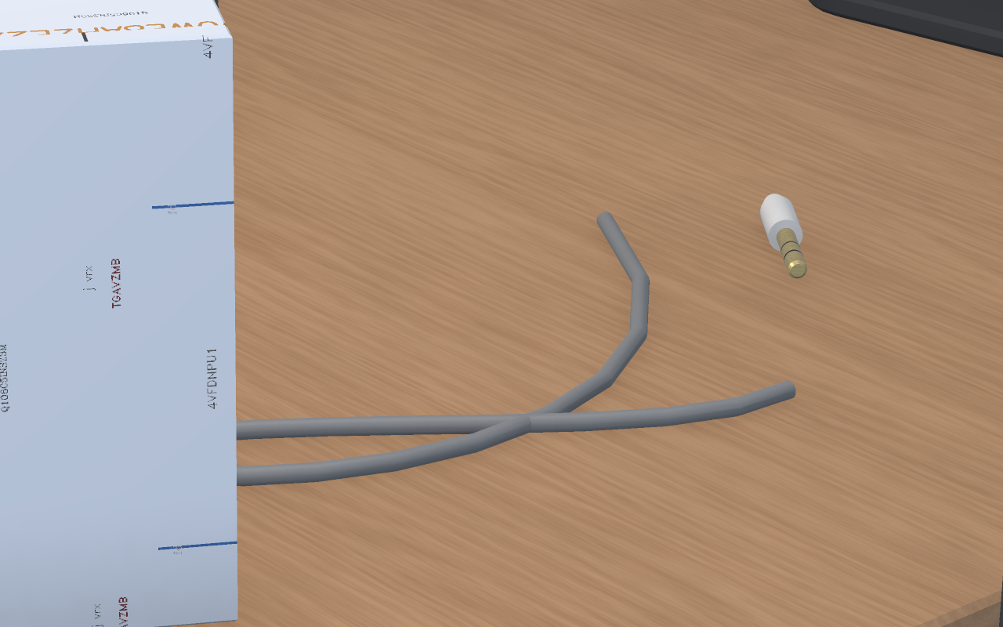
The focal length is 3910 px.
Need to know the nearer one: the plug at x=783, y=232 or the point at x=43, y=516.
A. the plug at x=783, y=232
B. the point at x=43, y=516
B. the point at x=43, y=516
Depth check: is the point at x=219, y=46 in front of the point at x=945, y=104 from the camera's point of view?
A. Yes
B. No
A. Yes
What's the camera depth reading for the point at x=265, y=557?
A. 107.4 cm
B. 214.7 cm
A. 107.4 cm
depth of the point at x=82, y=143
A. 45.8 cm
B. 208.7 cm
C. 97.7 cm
C. 97.7 cm
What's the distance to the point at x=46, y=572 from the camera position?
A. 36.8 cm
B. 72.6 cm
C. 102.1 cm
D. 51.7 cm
C. 102.1 cm
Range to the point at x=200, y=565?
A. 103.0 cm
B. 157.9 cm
A. 103.0 cm
